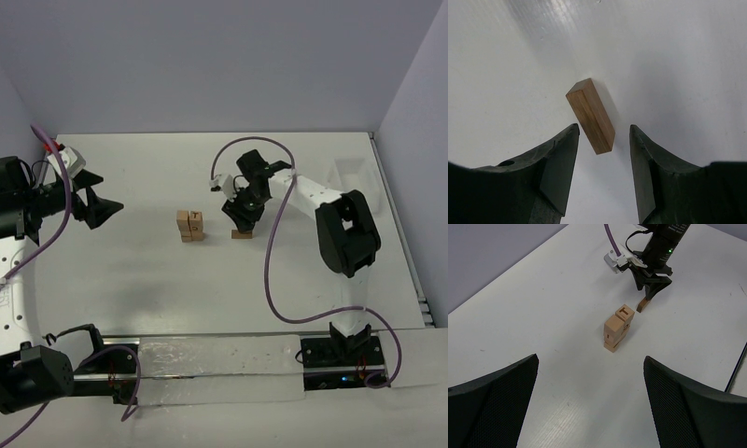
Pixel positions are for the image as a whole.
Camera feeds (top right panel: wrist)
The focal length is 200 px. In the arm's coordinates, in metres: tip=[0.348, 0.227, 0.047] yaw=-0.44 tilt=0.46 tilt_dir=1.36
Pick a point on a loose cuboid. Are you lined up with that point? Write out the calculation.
Loose cuboid: at (591, 116)
Spot straight below the gripper: (605, 122)
Error right in the image ≈ -0.009 m
Error up in the image ≈ 0.010 m
Image right, in the arm's axes = (cos(yaw), sin(yaw)) = (cos(-0.44), sin(-0.44)) = (0.905, -0.426)
Image up, in the arm's axes = (-sin(yaw), cos(yaw)) = (0.426, 0.905)
Move = error right * image right + error up * image up = -0.009 * (0.905, -0.426) + 0.010 * (0.426, 0.905) = (-0.004, 0.013) m
New position = tip + move = (0.348, 0.227) + (-0.004, 0.013) = (0.344, 0.240) m
Distance to move = sqrt((-0.004)^2 + 0.013^2) = 0.014 m
Lined up (within 0.02 m)? 0.014 < 0.02, so yes
